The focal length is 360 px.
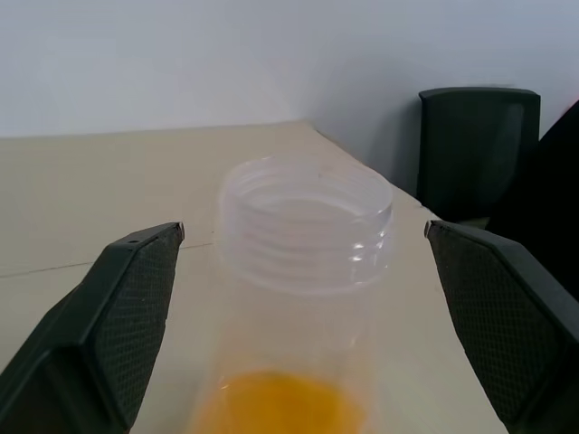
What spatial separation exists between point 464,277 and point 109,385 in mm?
75

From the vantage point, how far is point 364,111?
2.664ft

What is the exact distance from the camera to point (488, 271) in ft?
0.24

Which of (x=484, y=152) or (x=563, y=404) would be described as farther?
(x=484, y=152)

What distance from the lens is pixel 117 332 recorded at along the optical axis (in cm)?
6.2

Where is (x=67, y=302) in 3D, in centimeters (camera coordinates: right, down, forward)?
(-3.7, 1.5, 6.0)

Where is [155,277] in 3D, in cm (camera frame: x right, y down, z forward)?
(-2.9, 1.4, 8.0)

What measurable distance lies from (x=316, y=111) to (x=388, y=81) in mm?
182

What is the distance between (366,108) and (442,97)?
0.625 ft

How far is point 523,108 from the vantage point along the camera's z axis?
0.91 meters

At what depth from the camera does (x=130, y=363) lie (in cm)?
6.7

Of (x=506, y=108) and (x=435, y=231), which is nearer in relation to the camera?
(x=435, y=231)

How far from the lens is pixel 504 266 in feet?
0.22

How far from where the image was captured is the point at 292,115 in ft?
2.50

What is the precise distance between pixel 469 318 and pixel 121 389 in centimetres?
7.3

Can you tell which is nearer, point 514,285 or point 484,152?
point 514,285

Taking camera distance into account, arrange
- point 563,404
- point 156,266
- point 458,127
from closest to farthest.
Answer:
1. point 563,404
2. point 156,266
3. point 458,127

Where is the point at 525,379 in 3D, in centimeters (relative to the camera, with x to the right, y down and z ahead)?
(4.2, 2.9, 6.2)

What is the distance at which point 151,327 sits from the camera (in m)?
0.08

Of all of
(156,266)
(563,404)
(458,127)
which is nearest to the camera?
(563,404)

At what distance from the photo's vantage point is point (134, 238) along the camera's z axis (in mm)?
81
